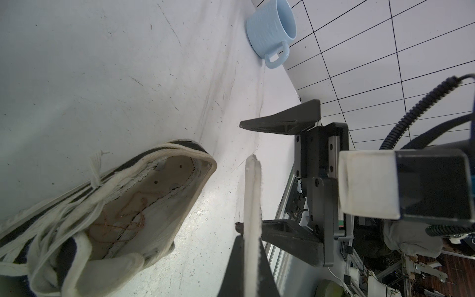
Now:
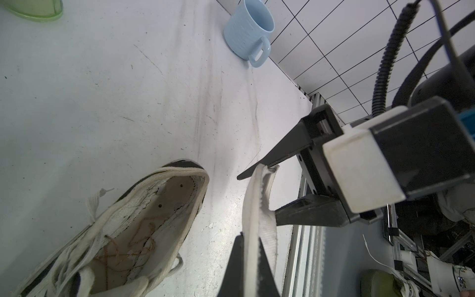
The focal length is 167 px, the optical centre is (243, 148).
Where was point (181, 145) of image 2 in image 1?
[186, 125]
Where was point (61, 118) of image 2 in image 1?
[63, 58]
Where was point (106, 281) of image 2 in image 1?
hidden
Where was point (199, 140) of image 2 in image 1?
[203, 124]
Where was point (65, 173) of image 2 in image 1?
[57, 121]
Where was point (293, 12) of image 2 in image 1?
[313, 28]
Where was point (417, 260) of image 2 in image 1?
[361, 278]
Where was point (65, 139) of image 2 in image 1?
[63, 83]
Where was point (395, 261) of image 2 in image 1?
[345, 276]
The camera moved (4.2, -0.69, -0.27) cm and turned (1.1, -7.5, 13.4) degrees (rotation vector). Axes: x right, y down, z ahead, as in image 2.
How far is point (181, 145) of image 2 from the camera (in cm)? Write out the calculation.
In image 1: (186, 125)
Lens distortion: small
Corrected for the turn = (186, 125) rotated by (-1.1, 7.5, -13.4) degrees = (206, 140)
Shift in x = 206 - 181 = 25 px
Pixels from centre = 206 - 243 = -37 px
Depth = (focal length * move right - pixels from centre * move ahead) / shift = (167 * 4.2 - (-37) * (-0.27)) / 25 = (701.4 - 9.99) / 25 = 691.41 / 25 = 27.7 cm
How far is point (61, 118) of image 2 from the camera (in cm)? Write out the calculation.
In image 1: (63, 58)
Lens distortion: small, but non-square pixels can throw off triangulation
Depth ~ 20.4 cm
